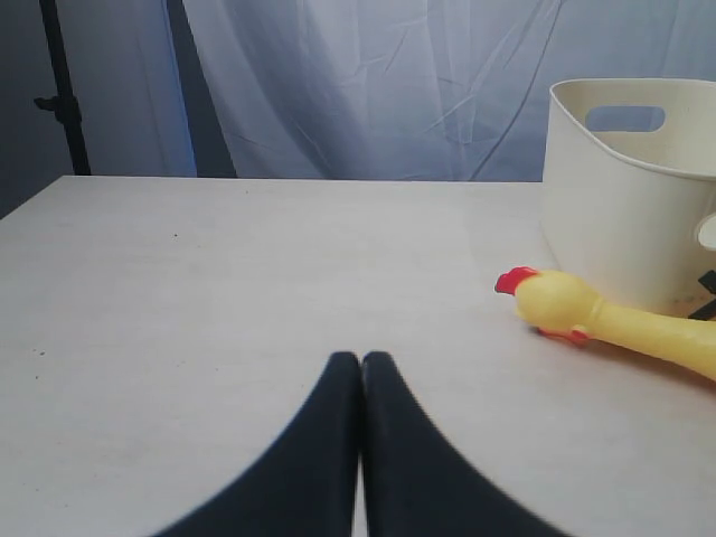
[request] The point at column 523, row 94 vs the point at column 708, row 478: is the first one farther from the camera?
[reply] Yes.
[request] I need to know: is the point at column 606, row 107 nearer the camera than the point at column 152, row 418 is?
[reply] No.
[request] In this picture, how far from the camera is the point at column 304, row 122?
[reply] 0.907 m.
